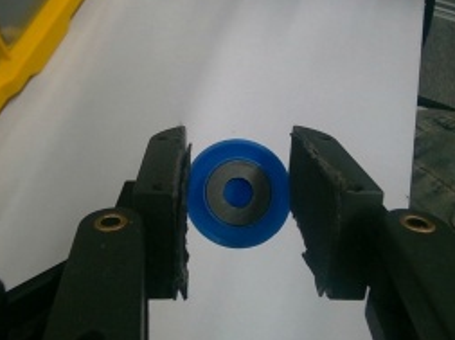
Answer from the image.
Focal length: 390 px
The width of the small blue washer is 22 millimetres.
